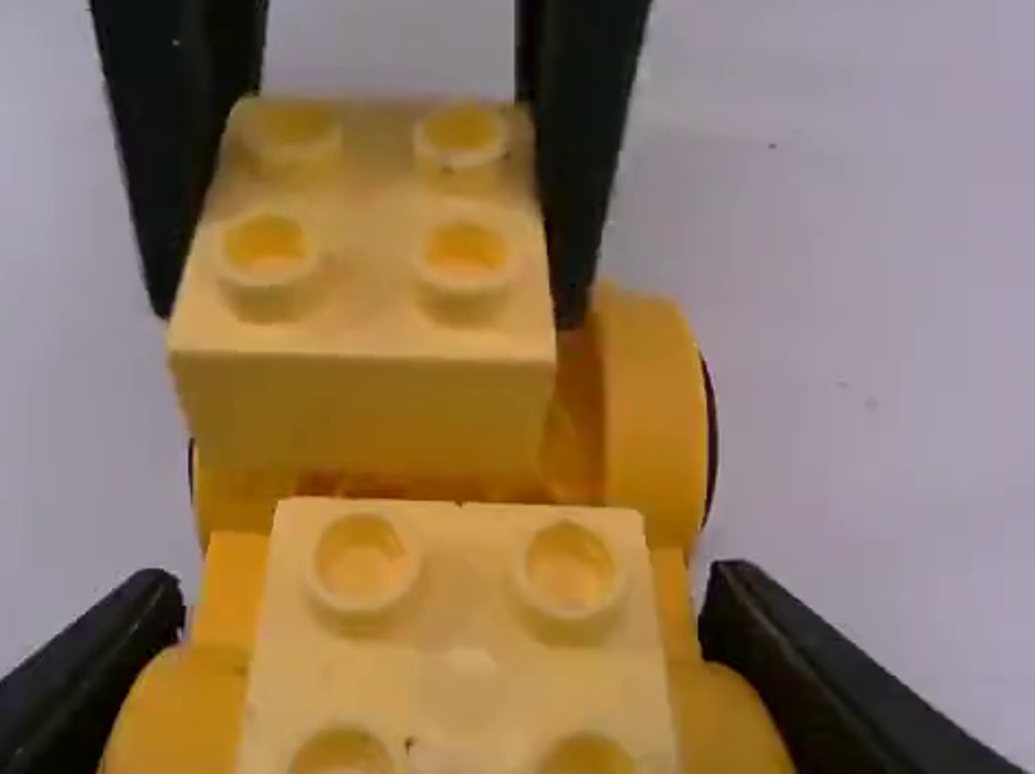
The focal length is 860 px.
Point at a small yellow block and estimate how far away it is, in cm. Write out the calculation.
Position in the image: (460, 657)
Endpoints: (254, 657), (661, 657)
Size in pixels = 661 - 254 = 407 px
Actual size: about 3.0 cm
Distance from the camera = focal length * actual size / size in pixels = 860 * 3.0 / 407 = 6.3 cm
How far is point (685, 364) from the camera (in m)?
0.10
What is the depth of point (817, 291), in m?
0.15
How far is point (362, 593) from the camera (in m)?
0.07
